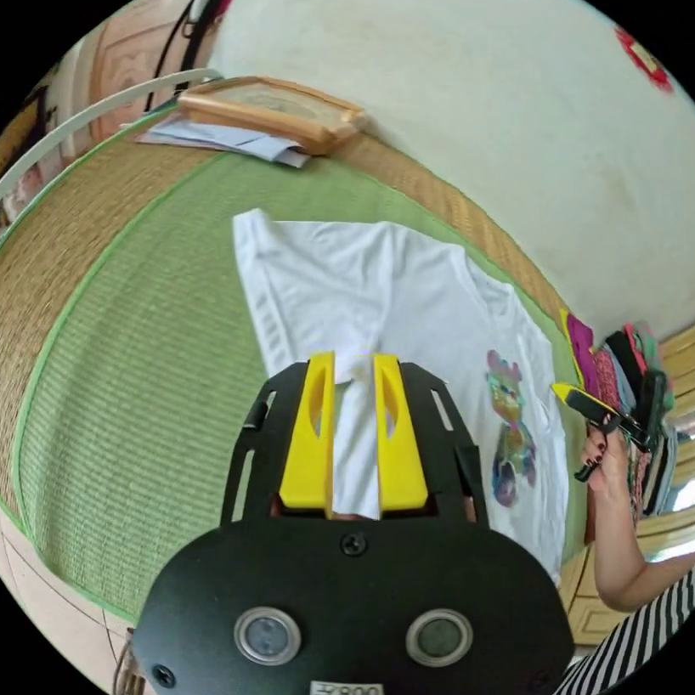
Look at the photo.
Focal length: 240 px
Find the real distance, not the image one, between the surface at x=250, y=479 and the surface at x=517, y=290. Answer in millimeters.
658mm

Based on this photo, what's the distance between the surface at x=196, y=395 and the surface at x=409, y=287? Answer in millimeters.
275mm

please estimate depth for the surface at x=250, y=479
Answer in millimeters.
63mm

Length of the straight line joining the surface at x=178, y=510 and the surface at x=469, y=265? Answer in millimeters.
534mm

